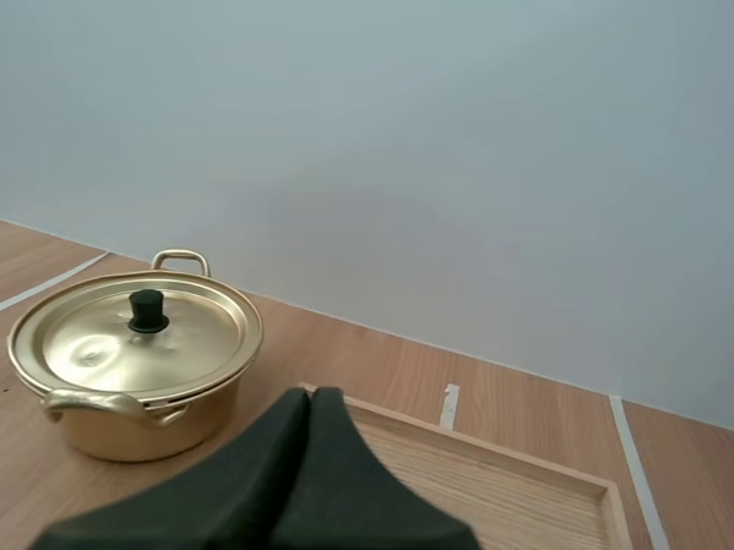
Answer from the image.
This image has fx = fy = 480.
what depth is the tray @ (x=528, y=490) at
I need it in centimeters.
34.9 cm

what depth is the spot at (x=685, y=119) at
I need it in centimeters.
37.6 cm

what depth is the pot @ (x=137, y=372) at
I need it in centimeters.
30.9 cm

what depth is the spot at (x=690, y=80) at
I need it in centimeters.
36.5 cm

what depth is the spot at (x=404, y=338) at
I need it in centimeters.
52.8 cm

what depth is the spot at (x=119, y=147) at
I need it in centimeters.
53.5 cm

